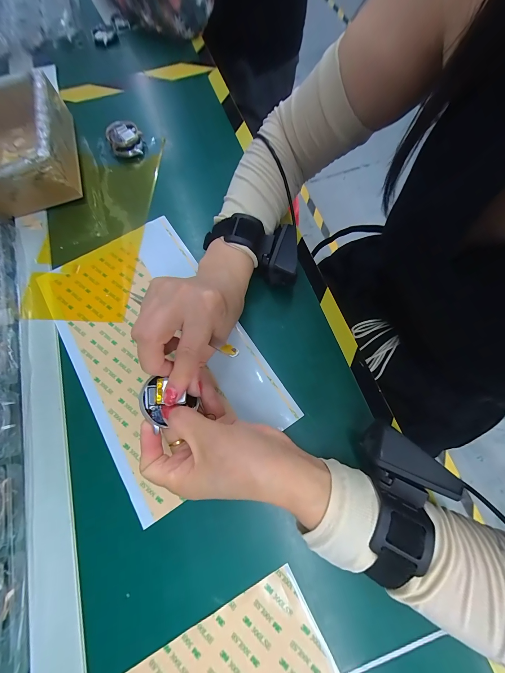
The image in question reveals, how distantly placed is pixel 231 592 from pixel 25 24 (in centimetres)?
86.8

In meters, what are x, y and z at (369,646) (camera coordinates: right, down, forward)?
(0.087, 0.231, 0.200)

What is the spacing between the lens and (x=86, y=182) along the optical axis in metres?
0.401

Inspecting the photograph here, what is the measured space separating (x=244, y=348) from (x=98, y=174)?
371 mm

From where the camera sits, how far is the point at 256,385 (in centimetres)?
27.0

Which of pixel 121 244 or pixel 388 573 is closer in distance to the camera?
pixel 388 573

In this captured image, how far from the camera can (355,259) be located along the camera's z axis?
427mm

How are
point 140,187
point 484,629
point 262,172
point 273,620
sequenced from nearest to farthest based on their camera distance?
point 484,629
point 273,620
point 262,172
point 140,187

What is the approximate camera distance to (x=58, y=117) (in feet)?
1.170

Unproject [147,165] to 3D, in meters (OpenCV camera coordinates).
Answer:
(-0.160, -0.261, 0.409)

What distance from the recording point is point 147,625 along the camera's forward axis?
0.673 feet

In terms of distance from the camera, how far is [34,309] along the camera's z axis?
0.301 meters

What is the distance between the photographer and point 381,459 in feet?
0.629

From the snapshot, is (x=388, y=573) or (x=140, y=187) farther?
(x=140, y=187)

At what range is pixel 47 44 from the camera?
467 millimetres

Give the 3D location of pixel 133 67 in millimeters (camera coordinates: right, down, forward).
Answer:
(-238, -540, 537)

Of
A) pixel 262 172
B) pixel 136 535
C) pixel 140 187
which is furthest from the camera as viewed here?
pixel 140 187

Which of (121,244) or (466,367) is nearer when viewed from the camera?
(466,367)

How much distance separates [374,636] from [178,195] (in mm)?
486

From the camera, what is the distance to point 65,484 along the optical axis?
240 mm

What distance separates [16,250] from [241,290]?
29.3 cm

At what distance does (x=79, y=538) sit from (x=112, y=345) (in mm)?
173

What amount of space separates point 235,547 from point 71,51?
0.811 metres
